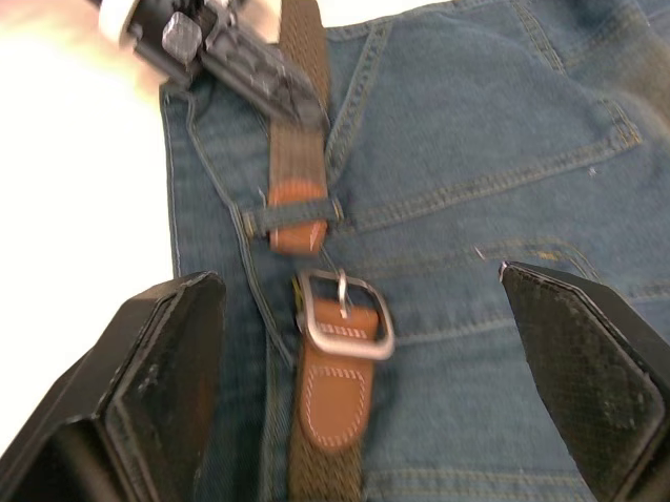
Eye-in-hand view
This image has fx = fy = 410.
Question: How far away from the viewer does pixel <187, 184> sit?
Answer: I'd estimate 22.0 centimetres.

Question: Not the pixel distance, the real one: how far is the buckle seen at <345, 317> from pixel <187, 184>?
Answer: roughly 11.5 centimetres

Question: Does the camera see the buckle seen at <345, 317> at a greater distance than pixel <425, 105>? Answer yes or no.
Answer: No

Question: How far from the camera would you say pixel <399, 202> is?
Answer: Pixel <399, 202> sits about 23.1 centimetres away.

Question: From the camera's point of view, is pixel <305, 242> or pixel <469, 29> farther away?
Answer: It's pixel <469, 29>.

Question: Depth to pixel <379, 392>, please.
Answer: That's 18.7 centimetres.

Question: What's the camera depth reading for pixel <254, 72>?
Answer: About 19.8 centimetres.

